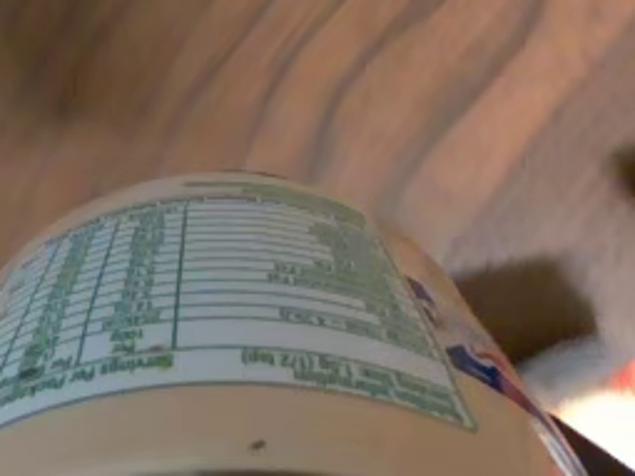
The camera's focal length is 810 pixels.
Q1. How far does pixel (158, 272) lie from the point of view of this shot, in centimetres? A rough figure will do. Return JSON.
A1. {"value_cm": 8}

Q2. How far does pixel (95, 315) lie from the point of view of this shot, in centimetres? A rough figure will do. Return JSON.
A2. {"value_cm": 7}

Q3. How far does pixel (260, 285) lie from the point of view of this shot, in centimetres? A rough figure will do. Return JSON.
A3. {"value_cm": 7}

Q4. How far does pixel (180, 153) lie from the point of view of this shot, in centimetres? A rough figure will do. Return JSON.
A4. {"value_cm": 19}

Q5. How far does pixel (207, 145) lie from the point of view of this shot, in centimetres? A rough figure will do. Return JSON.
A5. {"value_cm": 19}

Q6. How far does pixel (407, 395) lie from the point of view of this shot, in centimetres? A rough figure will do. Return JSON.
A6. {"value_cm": 6}

